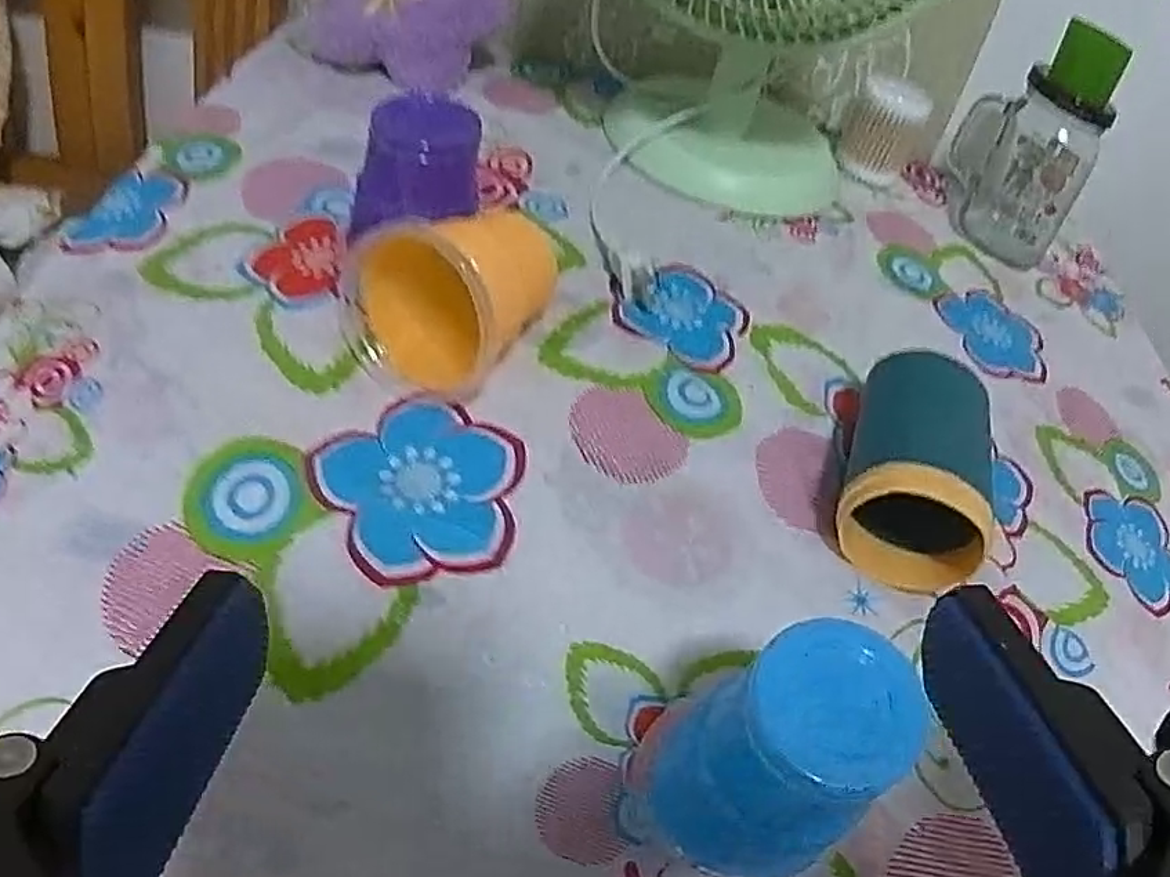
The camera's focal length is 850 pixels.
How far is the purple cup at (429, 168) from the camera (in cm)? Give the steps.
Physical size ≈ 5.5 cm
Opposite edges: (361, 167), (477, 170)
Size in pixels = sqrt((477 - 361)^2 + (170 - 167)^2) = 116 px
Depth = focal length * physical size / size in pixels = 850 * 5.5 / 116 = 40.3 cm
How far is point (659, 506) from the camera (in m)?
0.346
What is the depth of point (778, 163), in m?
0.561
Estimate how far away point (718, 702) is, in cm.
21.9
